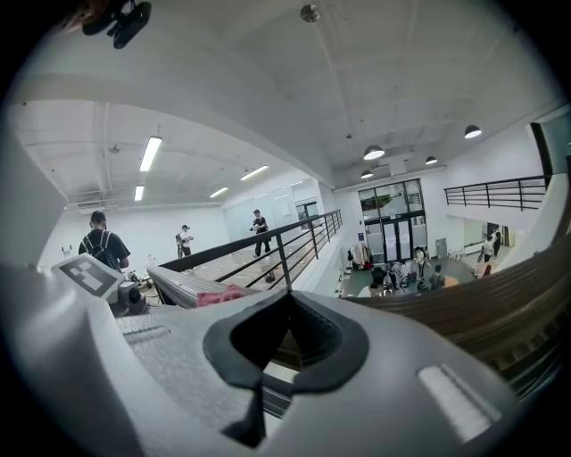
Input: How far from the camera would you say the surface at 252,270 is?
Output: 122.0 in.
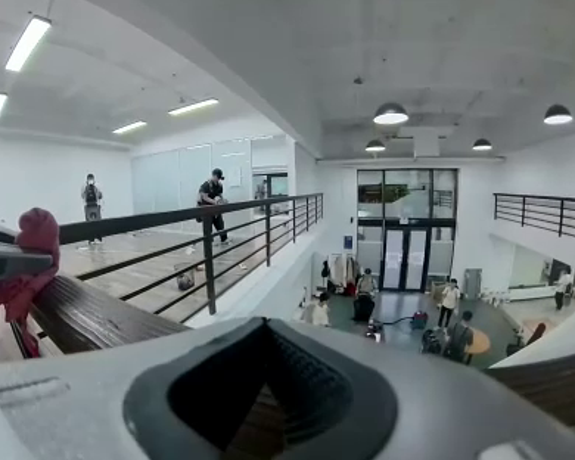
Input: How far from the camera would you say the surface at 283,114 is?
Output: 111.4 in.
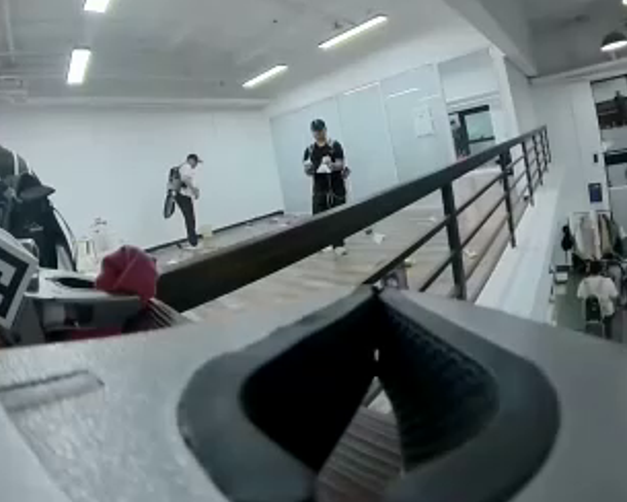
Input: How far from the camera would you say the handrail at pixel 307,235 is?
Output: 29.0 in.
